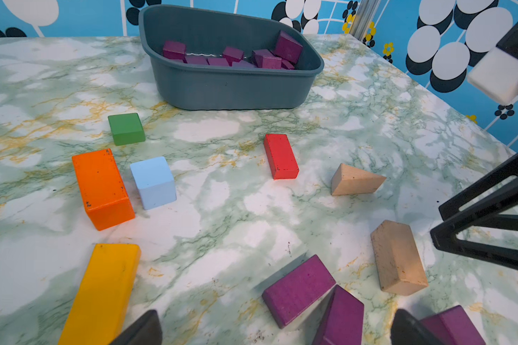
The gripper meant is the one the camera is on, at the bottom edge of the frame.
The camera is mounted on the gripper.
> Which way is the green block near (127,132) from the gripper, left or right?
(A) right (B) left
(B)
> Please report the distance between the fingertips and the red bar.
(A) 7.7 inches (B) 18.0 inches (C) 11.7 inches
(A)
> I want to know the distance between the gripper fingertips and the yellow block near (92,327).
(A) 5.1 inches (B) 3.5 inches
(A)
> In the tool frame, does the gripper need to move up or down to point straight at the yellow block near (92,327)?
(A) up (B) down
(B)
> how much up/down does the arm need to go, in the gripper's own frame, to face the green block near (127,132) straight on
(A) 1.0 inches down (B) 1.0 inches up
(B)
